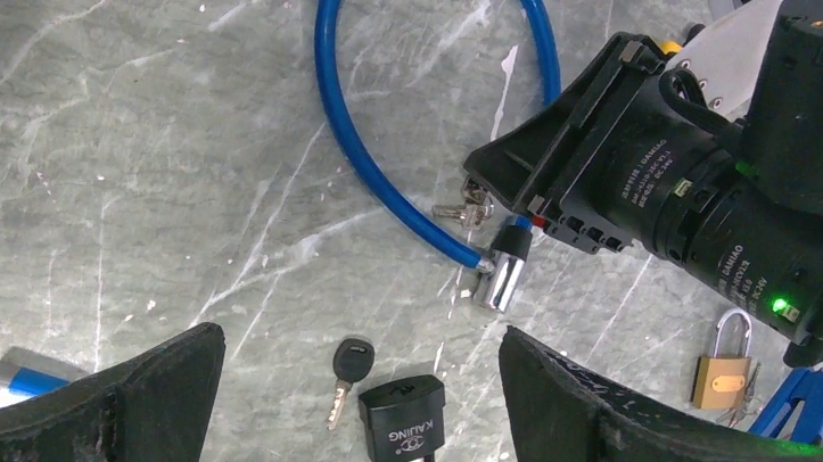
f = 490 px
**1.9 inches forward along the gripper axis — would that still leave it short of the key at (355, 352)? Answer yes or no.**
Yes

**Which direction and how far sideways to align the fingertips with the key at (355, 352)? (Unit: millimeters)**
Left 11 millimeters

